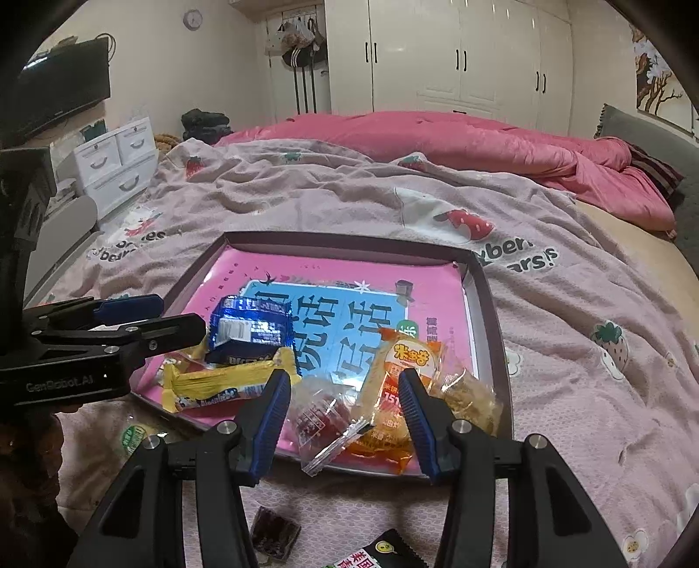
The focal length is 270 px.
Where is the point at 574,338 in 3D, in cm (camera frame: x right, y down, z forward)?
(22.9, 3.3, 19.6)

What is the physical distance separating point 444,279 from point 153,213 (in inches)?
22.94

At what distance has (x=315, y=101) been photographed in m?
2.46

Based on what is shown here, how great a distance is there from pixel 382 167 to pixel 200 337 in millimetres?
473

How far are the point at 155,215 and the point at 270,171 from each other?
26.6cm

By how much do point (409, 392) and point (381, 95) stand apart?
8.695 ft

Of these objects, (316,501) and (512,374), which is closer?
(316,501)

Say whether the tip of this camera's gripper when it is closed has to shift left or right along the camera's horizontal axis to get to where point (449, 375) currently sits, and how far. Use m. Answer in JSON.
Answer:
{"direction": "right", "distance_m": 0.059}

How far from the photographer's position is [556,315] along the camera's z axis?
0.22 meters

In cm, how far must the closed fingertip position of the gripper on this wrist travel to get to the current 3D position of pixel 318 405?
2.3

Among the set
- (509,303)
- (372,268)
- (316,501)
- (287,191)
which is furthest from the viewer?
(287,191)

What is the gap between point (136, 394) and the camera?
0.489 ft

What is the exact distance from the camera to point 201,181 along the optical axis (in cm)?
52.5

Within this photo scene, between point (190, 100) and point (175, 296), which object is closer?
point (175, 296)

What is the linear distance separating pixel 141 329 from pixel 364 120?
781mm

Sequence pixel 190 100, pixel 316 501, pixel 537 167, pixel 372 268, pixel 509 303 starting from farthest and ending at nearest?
pixel 190 100 → pixel 537 167 → pixel 372 268 → pixel 509 303 → pixel 316 501

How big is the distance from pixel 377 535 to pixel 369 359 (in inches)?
5.24

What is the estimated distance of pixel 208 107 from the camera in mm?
1699

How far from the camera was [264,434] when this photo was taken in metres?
0.08

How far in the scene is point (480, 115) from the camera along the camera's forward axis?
5.819 ft

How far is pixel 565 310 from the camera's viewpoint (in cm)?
21.2

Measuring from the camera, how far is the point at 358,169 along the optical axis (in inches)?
18.93

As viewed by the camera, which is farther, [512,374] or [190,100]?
[190,100]

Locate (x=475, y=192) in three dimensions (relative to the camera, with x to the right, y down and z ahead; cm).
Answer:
(22.0, -19.2, 39.1)

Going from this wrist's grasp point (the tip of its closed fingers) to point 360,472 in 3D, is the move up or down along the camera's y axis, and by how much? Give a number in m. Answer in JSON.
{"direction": "down", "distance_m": 0.050}

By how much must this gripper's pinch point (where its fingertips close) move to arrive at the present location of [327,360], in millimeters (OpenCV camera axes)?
(-16, 7, 79)

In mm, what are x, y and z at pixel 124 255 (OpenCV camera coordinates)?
(-361, -82, 321)
